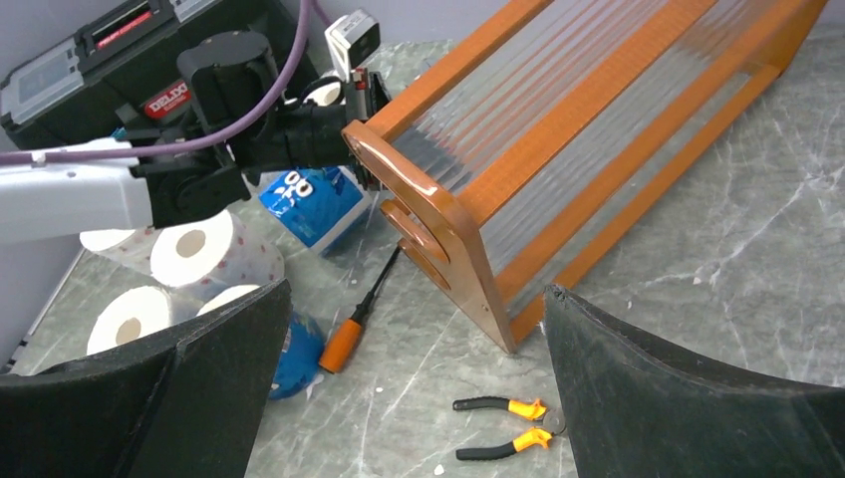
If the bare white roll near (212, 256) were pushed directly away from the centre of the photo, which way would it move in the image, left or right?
left

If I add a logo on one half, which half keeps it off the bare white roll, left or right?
right

